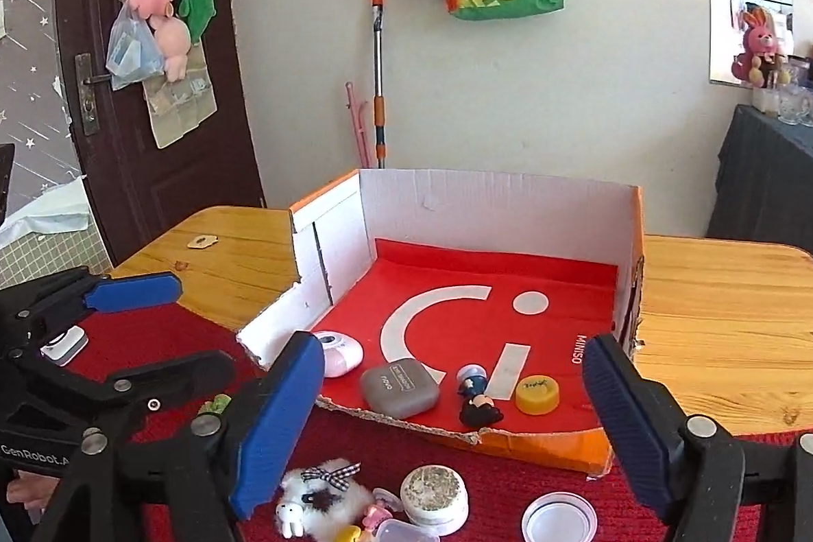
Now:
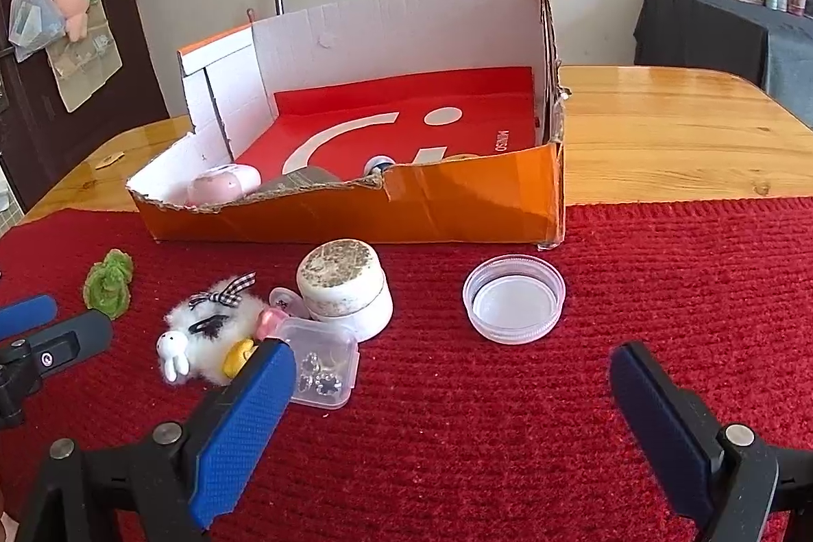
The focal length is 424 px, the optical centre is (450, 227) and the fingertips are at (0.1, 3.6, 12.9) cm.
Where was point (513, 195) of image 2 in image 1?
[575, 453]
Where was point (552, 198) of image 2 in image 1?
[605, 454]
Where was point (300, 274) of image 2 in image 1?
[404, 492]
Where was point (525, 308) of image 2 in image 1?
[565, 532]
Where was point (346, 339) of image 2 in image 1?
[431, 536]
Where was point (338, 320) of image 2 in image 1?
[428, 526]
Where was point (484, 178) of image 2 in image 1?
[556, 443]
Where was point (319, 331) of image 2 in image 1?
[412, 529]
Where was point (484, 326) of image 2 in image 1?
[532, 541]
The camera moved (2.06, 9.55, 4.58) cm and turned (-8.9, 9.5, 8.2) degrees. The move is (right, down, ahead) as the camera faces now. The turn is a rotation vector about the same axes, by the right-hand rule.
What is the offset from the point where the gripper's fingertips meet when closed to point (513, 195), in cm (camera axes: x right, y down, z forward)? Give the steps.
Same point in image 1: (575, 453)
Lens distortion: too large to triangulate
Estimated depth ≈ 18.2 cm
Right of the camera = (x - centre x) · depth / focal length = (513 - 450) · 18.2 / 424 = 2.7 cm
Down from the camera = (y - centre y) · depth / focal length = (195 - 227) · 18.2 / 424 = -1.4 cm
From the fingertips = (right, down, depth) - fingertips = (2.7, -1.4, 18.2) - (0.1, 3.6, 12.9) = (2.6, -5.0, 5.3) cm
Between the fingers? no
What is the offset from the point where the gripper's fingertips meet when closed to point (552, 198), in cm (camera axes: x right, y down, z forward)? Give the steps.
Same point in image 1: (605, 454)
Lens distortion: too large to triangulate
Estimated depth ≈ 18.5 cm
Right of the camera ≈ 4.6 cm
Down from the camera ≈ -1.3 cm
From the fingertips = (right, down, depth) - fingertips = (4.6, -1.3, 18.5) - (0.1, 3.6, 12.9) = (4.5, -4.9, 5.6) cm
Between the fingers? no
